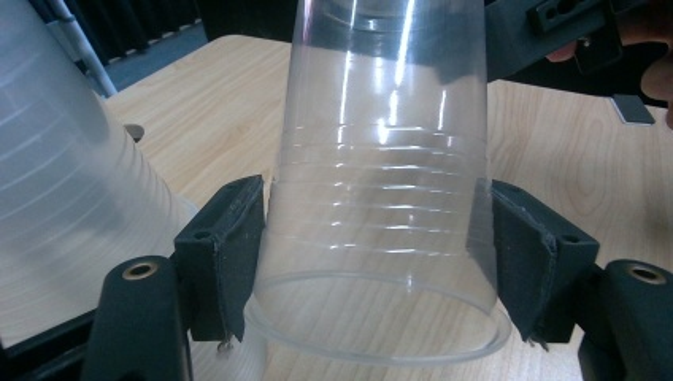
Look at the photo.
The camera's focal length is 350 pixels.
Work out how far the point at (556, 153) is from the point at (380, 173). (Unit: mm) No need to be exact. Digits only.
259
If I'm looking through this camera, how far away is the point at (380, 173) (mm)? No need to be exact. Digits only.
78
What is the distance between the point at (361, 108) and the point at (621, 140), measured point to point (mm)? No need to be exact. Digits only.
304
